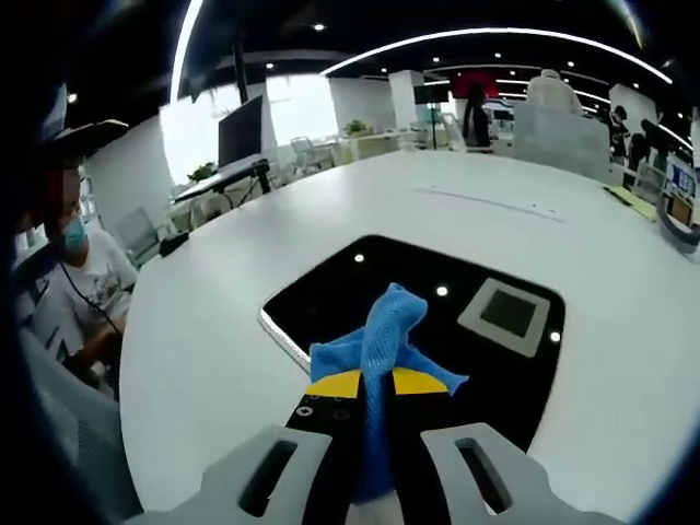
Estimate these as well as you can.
### Of the point at (256, 159) and the point at (385, 91), which is a longer way from the camera?
(a) the point at (385, 91) (b) the point at (256, 159)
a

### how much further is the point at (389, 113) than the point at (381, 173) from the cam
(a) 275.5 cm (b) 504.1 cm (c) 922.4 cm (d) 1687.9 cm
b

### I want the one farther from the camera, the point at (296, 433) or the point at (410, 284).
(a) the point at (296, 433) (b) the point at (410, 284)
b

### Give me the depth of the point at (419, 300).
(a) 24.1 cm (b) 7.4 cm (c) 13.3 cm
c

### how far the point at (385, 91) from the point at (256, 159)
(a) 680.7 cm (b) 1070.7 cm
a

### Not the pixel distance, the real one: how far is the point at (419, 300) from the point at (389, 113)?
(a) 425.9 cm (b) 721.3 cm
b

